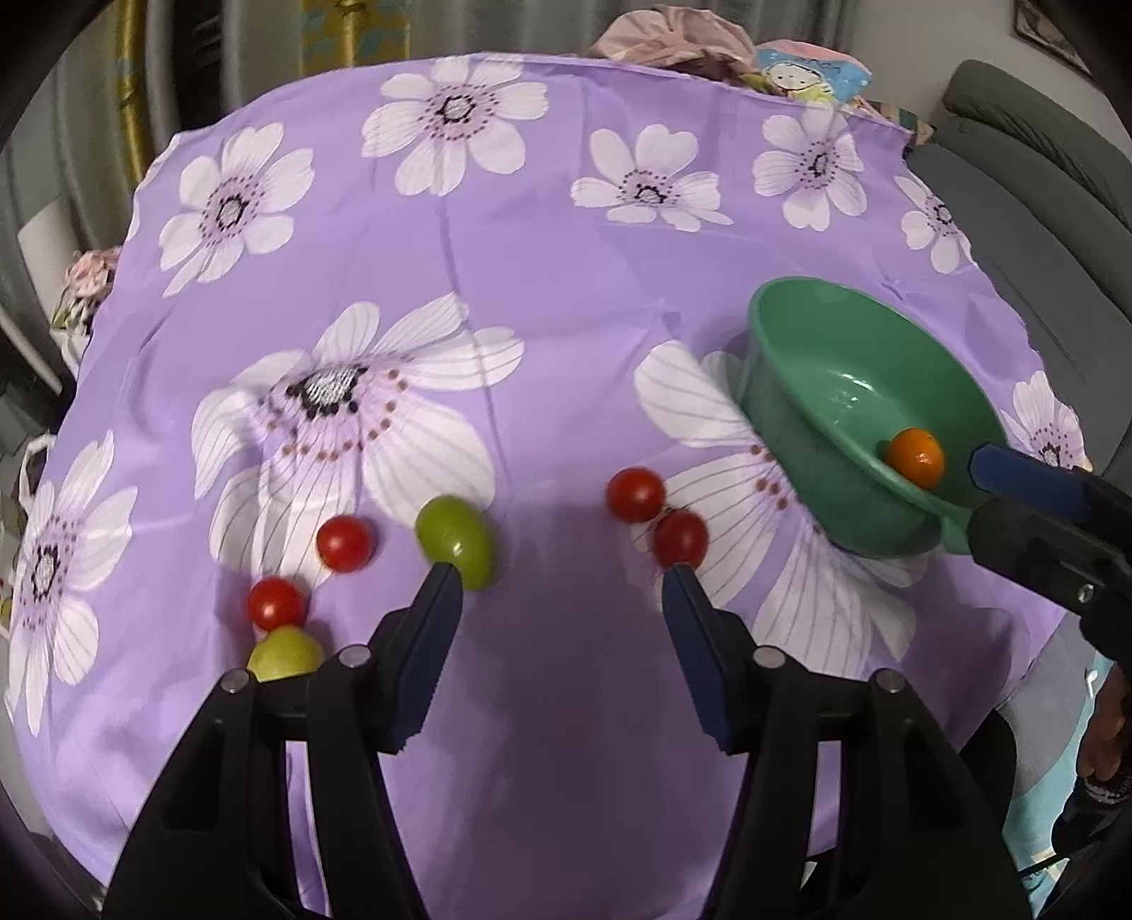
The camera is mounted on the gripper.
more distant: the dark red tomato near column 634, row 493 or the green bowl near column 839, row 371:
green bowl
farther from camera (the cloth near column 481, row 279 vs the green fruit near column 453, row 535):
cloth
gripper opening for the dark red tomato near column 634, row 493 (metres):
0.029
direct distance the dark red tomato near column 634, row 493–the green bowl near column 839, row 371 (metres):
0.220
